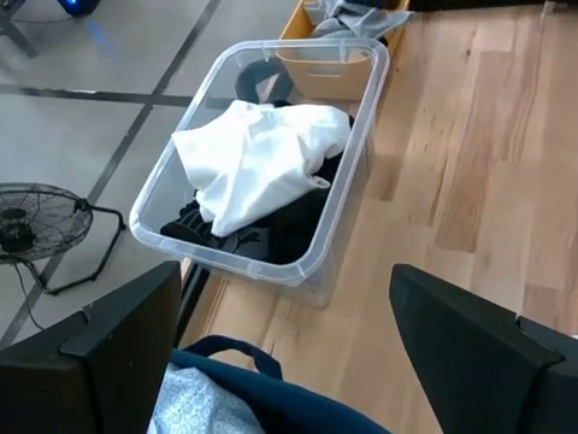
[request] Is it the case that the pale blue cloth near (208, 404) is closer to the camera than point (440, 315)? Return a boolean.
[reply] false
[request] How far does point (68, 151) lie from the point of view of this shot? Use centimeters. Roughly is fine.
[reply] 208 centimeters
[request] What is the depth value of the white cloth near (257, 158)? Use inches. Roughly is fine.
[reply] 14 inches
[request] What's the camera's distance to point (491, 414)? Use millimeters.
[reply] 72 millimeters
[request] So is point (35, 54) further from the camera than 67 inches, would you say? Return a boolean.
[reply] true
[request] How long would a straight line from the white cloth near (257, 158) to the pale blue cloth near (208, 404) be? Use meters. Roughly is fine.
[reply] 0.20 meters
